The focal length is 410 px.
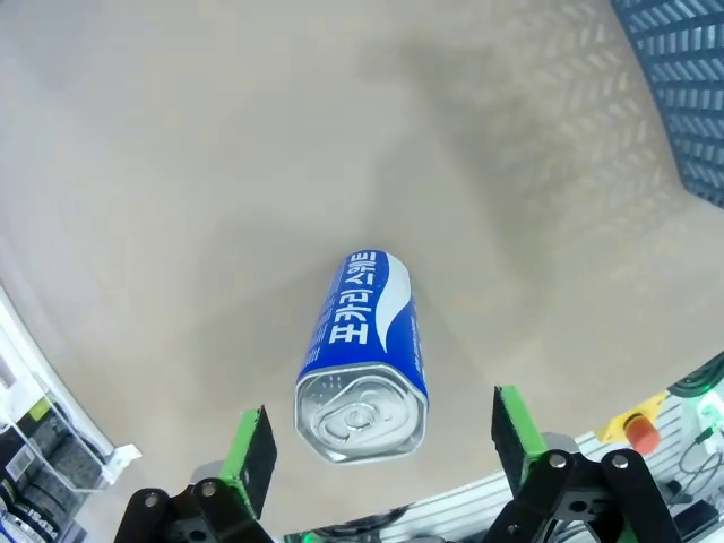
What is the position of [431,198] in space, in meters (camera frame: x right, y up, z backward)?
(0.041, 0.048, -0.242)

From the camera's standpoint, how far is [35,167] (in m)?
0.25

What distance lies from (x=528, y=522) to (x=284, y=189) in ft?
0.72

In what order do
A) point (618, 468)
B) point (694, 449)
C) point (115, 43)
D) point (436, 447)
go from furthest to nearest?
point (694, 449), point (436, 447), point (115, 43), point (618, 468)

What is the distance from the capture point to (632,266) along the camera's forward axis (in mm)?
248

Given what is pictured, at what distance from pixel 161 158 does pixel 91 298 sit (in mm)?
137

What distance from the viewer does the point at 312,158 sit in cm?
23.7

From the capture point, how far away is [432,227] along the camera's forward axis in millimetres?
249

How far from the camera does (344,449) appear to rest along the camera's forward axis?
14.1 centimetres

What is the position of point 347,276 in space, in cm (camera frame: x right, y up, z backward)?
(-0.8, 0.1, -20.7)

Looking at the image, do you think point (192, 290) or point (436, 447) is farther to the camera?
point (436, 447)

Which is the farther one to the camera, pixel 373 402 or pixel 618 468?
pixel 373 402

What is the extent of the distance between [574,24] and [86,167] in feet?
1.12

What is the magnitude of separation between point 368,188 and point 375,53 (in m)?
0.08

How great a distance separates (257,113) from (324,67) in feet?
0.16

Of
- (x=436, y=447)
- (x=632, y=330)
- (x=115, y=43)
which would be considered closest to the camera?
(x=115, y=43)

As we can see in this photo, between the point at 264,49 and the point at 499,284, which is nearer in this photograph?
the point at 264,49

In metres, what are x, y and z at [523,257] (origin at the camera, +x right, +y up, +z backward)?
(0.103, 0.013, -0.251)

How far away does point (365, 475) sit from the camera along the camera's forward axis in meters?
0.33

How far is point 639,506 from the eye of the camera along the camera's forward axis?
6.7 centimetres

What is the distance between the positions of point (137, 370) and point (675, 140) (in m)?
0.44

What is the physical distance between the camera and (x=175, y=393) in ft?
1.02

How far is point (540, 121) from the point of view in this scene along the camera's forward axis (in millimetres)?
219
